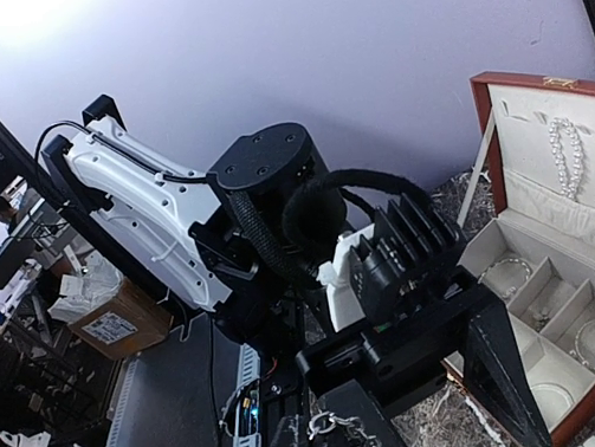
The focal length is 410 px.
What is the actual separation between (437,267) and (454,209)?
0.505 metres

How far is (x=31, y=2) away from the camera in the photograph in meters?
0.498

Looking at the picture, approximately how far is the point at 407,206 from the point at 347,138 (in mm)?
555

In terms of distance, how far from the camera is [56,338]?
3.157m

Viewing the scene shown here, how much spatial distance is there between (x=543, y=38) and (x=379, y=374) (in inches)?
26.60

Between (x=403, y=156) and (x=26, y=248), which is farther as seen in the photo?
(x=26, y=248)

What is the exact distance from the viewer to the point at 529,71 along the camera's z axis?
59.9 centimetres

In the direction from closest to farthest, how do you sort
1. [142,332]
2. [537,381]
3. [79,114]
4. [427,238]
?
[427,238] → [537,381] → [79,114] → [142,332]

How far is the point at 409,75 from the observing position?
1.989 feet

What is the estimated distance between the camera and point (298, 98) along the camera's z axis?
0.624 metres

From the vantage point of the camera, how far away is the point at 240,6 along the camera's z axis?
541 mm

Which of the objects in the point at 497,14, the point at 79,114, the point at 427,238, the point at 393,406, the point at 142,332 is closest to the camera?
the point at 427,238

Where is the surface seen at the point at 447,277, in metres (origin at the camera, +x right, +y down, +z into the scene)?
(0.073, 0.026, 0.187)

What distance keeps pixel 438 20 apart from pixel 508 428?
0.591 meters

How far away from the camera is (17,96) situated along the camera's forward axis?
22.87 inches

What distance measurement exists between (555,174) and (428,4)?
0.360 m

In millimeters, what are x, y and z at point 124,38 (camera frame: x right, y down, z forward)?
(-272, -289, 552)

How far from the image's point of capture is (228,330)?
52.7 cm

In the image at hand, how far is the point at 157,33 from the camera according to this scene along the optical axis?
1.818 ft

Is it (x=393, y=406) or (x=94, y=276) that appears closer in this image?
(x=393, y=406)

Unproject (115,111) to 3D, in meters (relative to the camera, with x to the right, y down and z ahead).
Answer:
(-0.190, -0.116, 0.383)

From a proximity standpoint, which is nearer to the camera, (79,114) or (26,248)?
(79,114)

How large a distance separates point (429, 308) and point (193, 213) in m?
0.197
